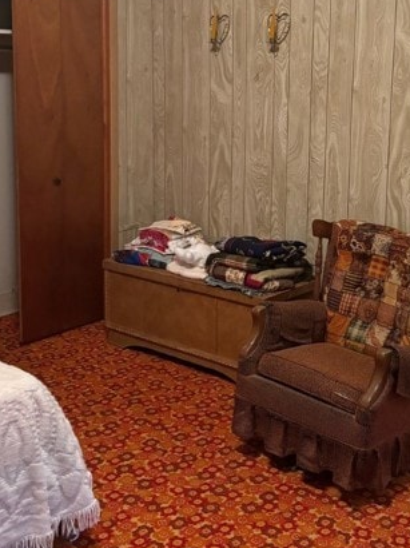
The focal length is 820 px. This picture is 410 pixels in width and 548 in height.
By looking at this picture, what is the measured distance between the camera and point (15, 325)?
520 cm

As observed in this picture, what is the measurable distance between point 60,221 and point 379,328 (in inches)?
83.8

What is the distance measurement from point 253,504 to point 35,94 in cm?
258

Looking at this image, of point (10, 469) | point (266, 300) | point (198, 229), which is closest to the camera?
point (10, 469)

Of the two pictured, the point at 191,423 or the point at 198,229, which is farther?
the point at 198,229

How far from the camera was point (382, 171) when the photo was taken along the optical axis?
3970 mm

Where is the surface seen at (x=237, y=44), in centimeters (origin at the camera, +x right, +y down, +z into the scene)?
(18, -128, 449)

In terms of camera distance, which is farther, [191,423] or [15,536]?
[191,423]

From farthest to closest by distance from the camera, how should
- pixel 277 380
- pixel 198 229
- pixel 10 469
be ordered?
pixel 198 229 → pixel 277 380 → pixel 10 469

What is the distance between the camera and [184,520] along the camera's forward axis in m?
3.11

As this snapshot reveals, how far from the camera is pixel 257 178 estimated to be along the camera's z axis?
15.0 ft

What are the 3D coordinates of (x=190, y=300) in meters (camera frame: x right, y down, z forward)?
(-0.07, 0.13, 4.38)

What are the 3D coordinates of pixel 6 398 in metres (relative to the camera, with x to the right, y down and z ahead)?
(-0.63, 0.39, 2.73)

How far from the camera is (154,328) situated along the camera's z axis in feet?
15.1

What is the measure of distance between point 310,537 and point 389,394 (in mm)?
583

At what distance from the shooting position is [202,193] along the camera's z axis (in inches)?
193

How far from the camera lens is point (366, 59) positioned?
3907 millimetres

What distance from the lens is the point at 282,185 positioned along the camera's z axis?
444 cm

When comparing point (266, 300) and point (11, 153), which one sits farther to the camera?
point (11, 153)

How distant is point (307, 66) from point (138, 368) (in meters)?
1.84

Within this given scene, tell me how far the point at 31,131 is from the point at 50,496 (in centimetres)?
238

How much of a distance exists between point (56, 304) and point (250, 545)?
2.39 meters

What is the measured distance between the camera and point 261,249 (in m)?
4.15
